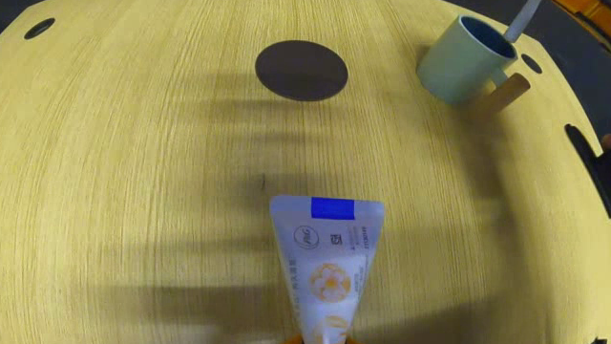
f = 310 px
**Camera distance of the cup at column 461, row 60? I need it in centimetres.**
26.0cm

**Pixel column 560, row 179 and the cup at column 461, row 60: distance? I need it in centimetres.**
23.2cm

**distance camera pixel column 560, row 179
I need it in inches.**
12.0in

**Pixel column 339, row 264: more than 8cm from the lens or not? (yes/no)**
Yes

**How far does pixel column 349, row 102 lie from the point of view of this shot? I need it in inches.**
11.0in

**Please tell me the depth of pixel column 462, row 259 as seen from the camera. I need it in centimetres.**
22.6cm

